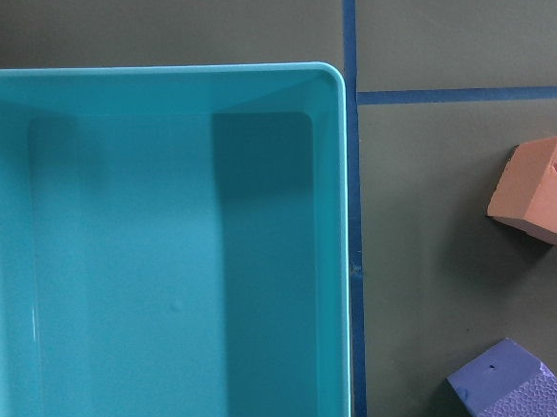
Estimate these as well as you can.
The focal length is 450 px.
**In the actual world, the point at column 196, row 49 is how far from the point at column 489, row 255 in millimetres?**
282

**For the log: distance between the point at column 268, row 401 and the point at column 68, row 354 in millimetres?**
163

**What's the camera depth reading for the point at column 228, row 402 in millimetres?**
360

**i need the depth for the point at column 68, row 354
[millimetres]**
358

**Quick one: depth of the point at column 196, row 49 in millimetres?**
346

**What's the depth of the point at column 404, row 386 in this frame in millimetres?**
360

**Checking: how far is the point at column 268, row 401 from my camera right now in millimetres?**
360

**Give the depth of the point at column 3, row 167 relative to the camera. [millimetres]**
327

